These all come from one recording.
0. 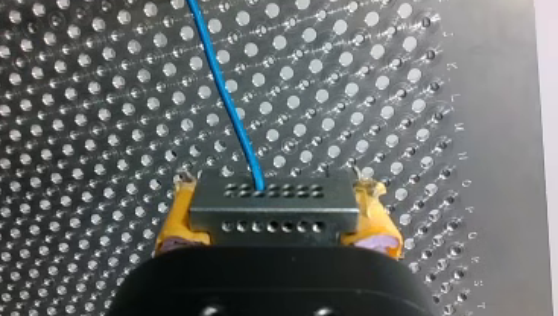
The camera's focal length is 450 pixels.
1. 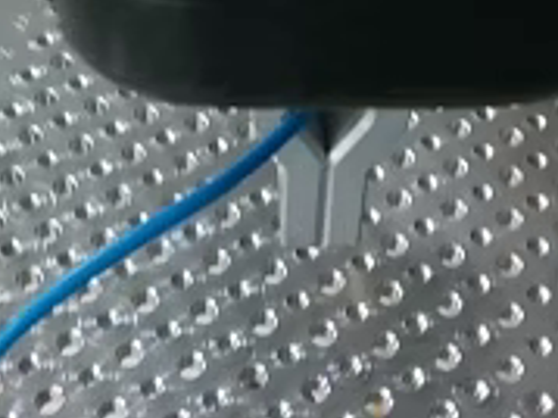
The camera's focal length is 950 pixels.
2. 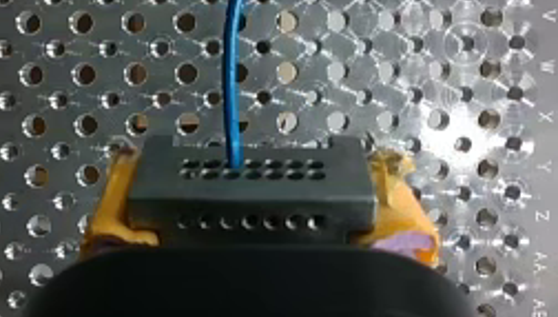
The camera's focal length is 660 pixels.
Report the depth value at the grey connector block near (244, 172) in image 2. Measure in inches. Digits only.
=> 4.8
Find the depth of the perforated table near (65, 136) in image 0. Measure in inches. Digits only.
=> 13.8
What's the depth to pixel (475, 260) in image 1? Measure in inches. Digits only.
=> 13.2
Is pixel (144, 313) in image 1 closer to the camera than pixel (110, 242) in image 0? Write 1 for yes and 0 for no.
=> 1
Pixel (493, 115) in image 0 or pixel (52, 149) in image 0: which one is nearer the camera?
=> pixel (493, 115) in image 0
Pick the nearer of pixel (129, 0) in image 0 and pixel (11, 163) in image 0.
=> pixel (129, 0) in image 0
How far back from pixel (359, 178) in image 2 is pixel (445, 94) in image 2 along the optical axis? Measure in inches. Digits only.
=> 5.8
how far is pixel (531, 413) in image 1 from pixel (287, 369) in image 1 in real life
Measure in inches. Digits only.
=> 3.0
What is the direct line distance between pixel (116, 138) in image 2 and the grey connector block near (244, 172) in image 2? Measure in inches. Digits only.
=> 6.0
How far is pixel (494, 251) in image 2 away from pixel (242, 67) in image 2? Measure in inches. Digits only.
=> 5.0
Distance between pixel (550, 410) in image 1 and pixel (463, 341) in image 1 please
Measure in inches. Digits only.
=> 1.3
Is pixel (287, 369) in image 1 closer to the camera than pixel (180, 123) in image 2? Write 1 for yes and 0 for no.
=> 0
